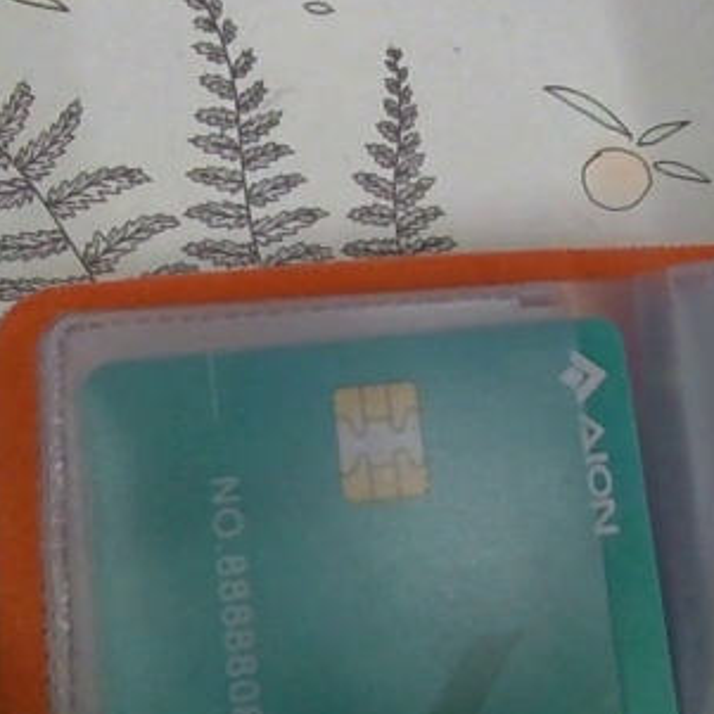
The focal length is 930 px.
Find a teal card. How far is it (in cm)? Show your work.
Pixel: (375, 579)
Edge pixels: (98, 643), (659, 598)
Span in the image = sqrt((659 - 98)^2 + (643 - 598)^2) = 563 px
Actual span: about 5.4 cm
Distance from the camera = focal length * actual span / span in the image = 930 * 5.4 / 563 = 8.9 cm
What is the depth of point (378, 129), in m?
0.108
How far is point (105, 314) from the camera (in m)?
0.093
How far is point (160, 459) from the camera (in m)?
0.087
